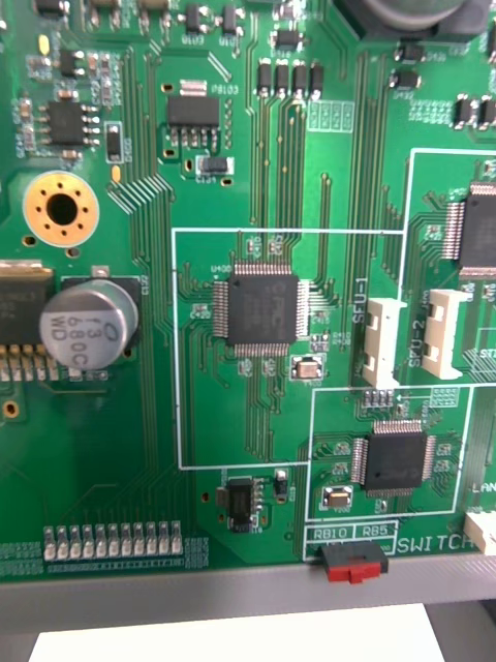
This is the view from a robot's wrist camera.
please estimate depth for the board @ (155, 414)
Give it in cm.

The board @ (155, 414) sits about 6.0 centimeters away.

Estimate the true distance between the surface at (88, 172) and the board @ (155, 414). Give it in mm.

About 34 millimeters.

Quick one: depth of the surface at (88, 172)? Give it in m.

About 0.052 meters from the camera.

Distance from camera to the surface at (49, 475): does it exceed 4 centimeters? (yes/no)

Yes.

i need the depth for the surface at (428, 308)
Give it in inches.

Maybe 2.4 inches.

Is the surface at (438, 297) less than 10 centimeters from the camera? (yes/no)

Yes.

